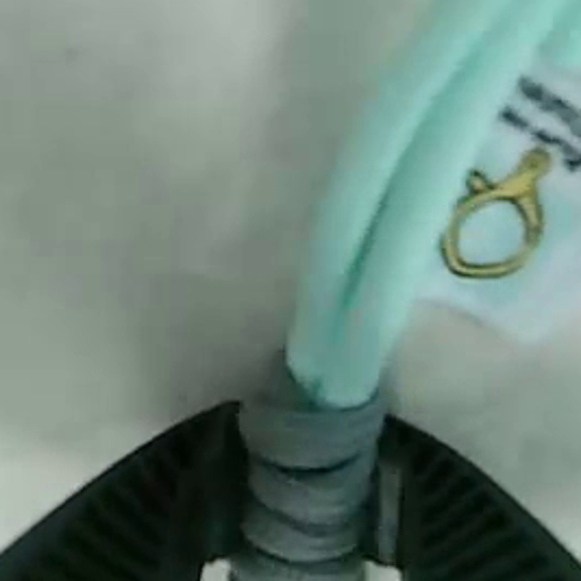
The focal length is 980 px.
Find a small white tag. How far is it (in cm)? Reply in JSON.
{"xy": [562, 175], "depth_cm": 12.0}
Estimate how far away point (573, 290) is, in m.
0.126
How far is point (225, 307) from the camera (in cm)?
12.6
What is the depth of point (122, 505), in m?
0.108
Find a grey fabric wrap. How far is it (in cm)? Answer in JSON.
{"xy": [297, 579], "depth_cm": 12.1}
